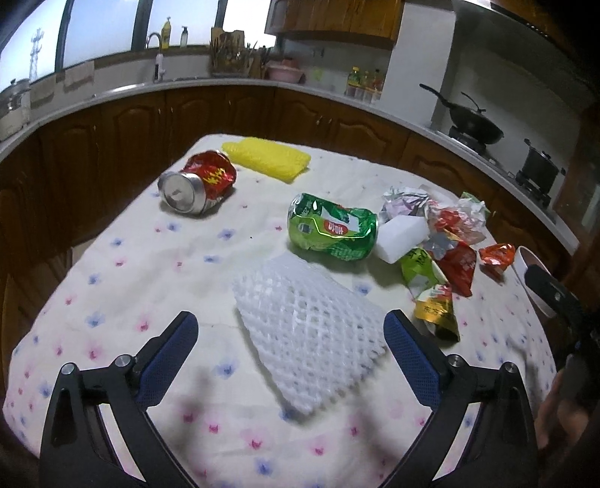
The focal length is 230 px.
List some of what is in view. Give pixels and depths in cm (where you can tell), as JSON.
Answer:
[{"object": "white block", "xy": [399, 236], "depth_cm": 20.5}, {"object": "crushed green can", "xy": [332, 228], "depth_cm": 21.9}, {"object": "white foam fruit net", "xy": [307, 330]}, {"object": "crushed red can", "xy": [198, 183], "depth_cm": 22.8}, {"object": "flowered tablecloth", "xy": [123, 262], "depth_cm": 17.9}, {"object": "yellow foam net", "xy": [267, 159]}]

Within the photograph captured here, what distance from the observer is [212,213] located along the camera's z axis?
260 mm

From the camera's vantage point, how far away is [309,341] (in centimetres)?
13.0

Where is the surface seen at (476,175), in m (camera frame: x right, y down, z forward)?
(0.750, -0.287, 0.668)

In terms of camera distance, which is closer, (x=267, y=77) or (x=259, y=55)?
(x=259, y=55)

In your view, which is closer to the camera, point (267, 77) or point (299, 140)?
point (299, 140)

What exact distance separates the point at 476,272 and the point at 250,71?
1926 mm

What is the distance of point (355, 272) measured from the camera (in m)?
0.227

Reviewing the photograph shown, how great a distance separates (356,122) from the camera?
98.7 cm

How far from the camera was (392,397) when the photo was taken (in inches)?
5.28

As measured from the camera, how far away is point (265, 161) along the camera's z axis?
1.165 ft

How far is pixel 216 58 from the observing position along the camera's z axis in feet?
3.771

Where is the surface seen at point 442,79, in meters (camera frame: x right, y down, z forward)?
(0.806, -0.879, 0.768)

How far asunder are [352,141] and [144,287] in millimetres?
1133

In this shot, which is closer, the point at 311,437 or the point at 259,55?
the point at 311,437

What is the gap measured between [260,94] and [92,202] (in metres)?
1.167

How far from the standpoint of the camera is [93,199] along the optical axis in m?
0.865

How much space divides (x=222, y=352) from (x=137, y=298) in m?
0.086
